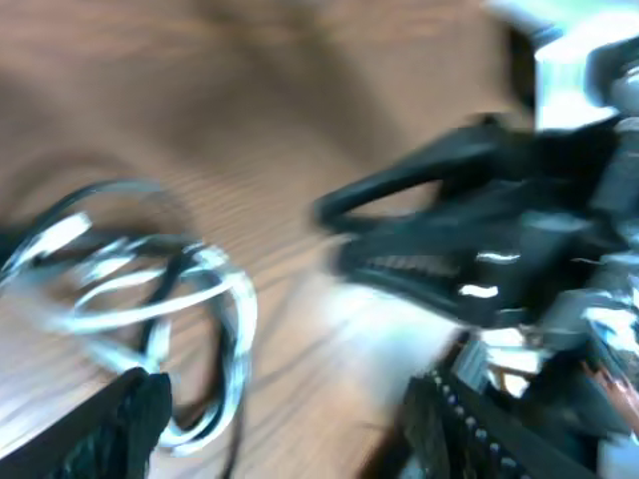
The scene depth at the surface at (8, 363) is seven inches.
The scene depth at the surface at (402, 377) is eighteen inches.
The scene depth at the surface at (490, 378) is twenty-three inches.
